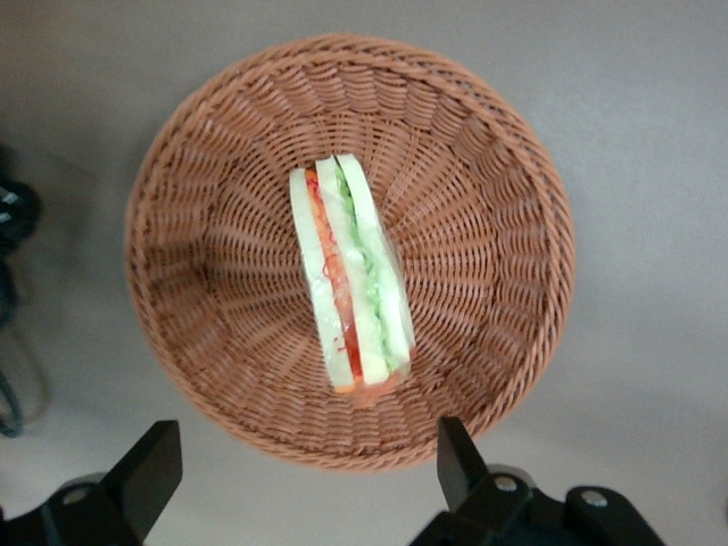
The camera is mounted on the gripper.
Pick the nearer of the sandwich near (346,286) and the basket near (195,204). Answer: The sandwich
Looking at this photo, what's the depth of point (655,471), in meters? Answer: 0.376 m
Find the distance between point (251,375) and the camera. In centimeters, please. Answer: 34.6 cm
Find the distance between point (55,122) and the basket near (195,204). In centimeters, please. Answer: 12.6 cm
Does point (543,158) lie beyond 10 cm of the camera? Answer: Yes
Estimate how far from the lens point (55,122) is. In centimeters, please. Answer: 32.2 cm
